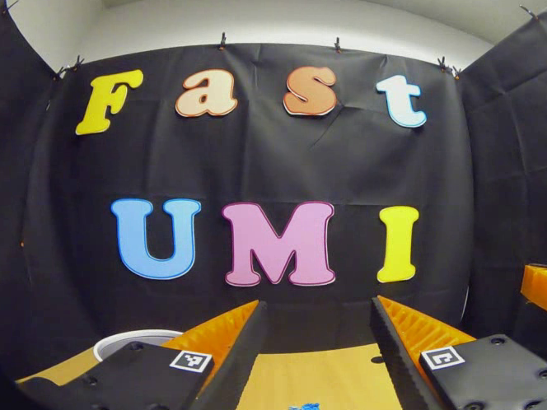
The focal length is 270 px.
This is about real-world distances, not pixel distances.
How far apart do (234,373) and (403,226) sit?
84.3cm

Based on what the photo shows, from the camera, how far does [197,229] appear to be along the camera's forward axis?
78.8cm

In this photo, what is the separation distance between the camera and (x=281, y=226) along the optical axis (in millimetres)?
794

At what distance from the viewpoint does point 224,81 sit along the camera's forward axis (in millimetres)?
818

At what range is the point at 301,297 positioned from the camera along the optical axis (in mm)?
786

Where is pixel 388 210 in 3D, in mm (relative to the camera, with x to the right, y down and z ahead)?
(375, 24, 804)

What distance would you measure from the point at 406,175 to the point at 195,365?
0.889 m

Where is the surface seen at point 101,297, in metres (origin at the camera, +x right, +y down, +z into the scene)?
(-0.660, 0.398, 0.781)

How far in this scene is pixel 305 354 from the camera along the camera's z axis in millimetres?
768

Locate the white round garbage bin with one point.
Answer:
(114,343)

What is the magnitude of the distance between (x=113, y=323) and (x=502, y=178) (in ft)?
5.074

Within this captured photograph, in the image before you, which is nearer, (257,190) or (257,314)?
(257,314)

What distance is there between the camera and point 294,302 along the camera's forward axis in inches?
30.94

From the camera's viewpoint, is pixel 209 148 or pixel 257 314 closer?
pixel 257 314

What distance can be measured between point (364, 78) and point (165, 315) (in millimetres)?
1194

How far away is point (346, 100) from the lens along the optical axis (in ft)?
2.704

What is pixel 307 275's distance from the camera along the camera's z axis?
2.553ft
